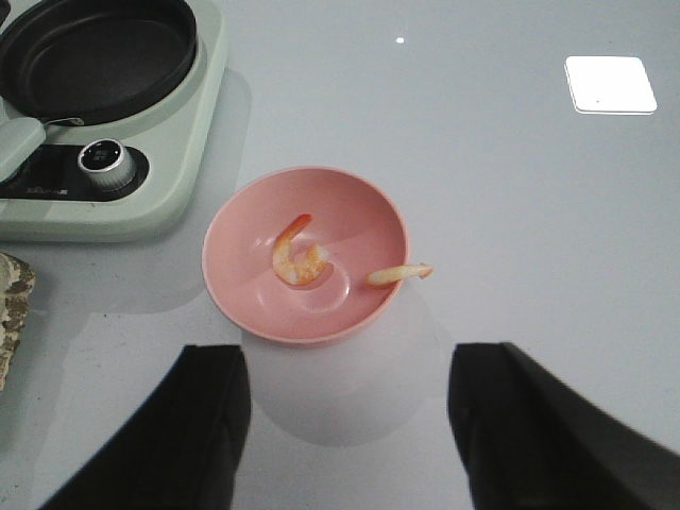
how much farther the spot at (98, 34) is than the pink bowl at (228, 270) (inches): 4.3
foreground pick, the spot at (621, 397) vs the spot at (300, 87): spot at (621, 397)
measured depth of the spot at (148, 299) (inches): 15.4
distance camera to the spot at (306, 47) (inches): 21.0
more distant: the spot at (614, 32) or the spot at (235, 308): spot at (614, 32)
Distance (the spot at (614, 32), the pink bowl at (228, 270)) (inches): 17.8
direct distance the spot at (300, 87)–the spot at (148, 299) (inches): 9.6
